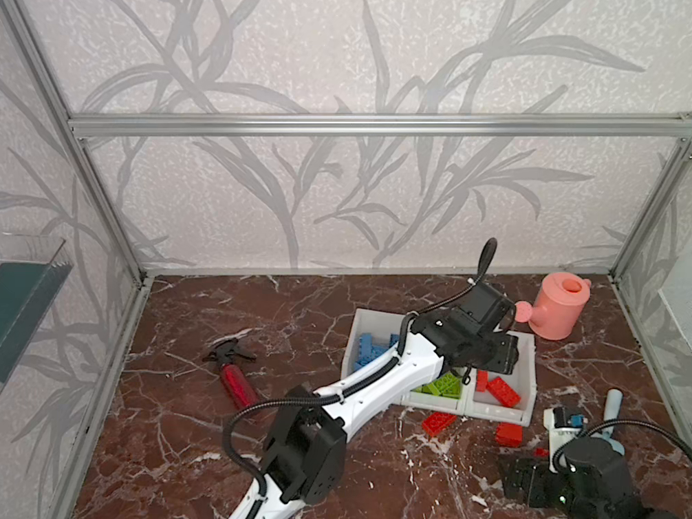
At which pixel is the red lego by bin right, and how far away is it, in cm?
(435, 422), 95.7 cm
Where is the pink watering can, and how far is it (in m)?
(560, 300), 1.024 m
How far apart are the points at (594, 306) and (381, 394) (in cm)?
75.4
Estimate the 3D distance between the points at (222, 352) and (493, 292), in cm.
58.9
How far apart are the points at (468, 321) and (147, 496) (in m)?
0.628
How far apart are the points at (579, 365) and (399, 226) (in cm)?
49.7
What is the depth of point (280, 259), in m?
1.249
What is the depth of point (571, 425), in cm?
71.1
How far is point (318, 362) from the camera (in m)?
1.069
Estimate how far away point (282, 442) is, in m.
0.621
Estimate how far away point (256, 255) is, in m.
1.244
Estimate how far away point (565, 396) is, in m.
1.017
